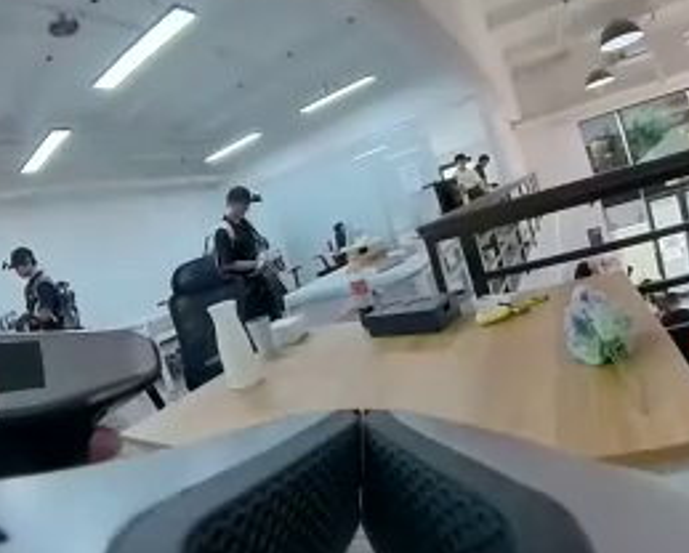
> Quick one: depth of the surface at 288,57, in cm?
516.0 cm
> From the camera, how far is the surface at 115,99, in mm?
4688 mm
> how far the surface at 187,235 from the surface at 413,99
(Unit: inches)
171.7 in
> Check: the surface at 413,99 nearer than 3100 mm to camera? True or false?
False
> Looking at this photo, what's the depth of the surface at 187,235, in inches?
261.0 in
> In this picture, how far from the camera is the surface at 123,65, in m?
2.655 m
